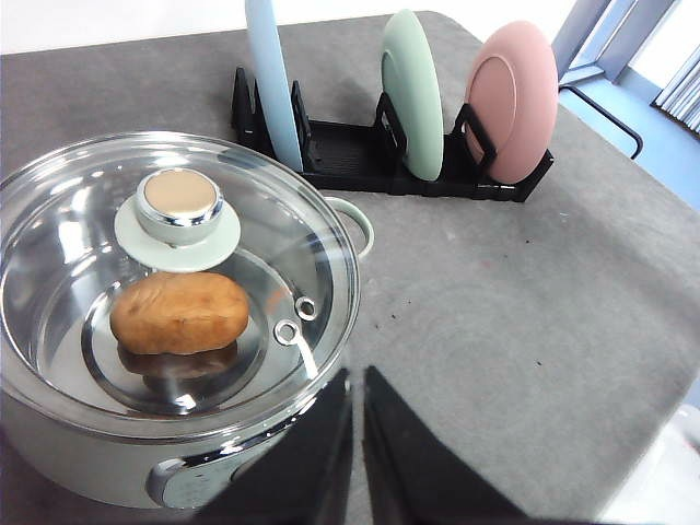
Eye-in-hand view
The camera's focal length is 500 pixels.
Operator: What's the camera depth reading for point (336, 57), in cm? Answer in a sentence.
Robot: The depth of point (336, 57) is 84.2 cm.
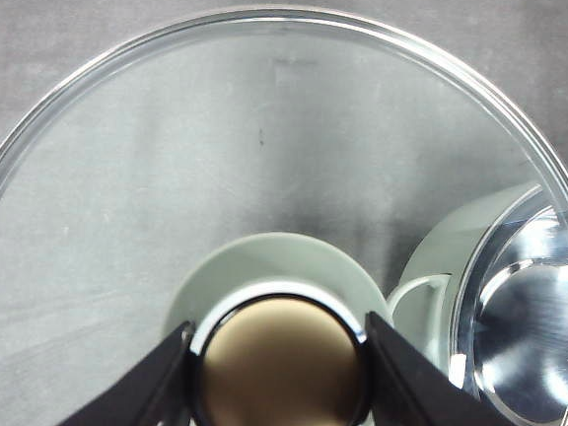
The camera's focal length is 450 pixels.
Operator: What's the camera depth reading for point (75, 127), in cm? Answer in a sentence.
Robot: The depth of point (75, 127) is 42.2 cm.
